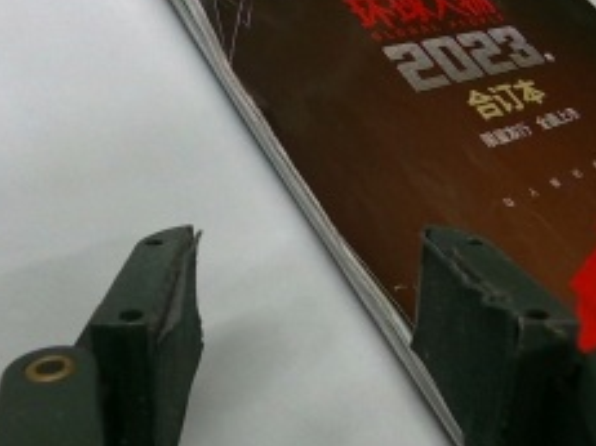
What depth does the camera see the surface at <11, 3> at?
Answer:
16.8 centimetres
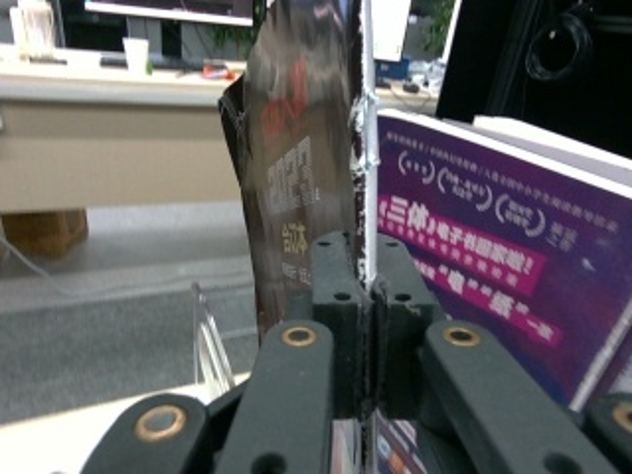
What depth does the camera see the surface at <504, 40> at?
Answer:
128.0 centimetres
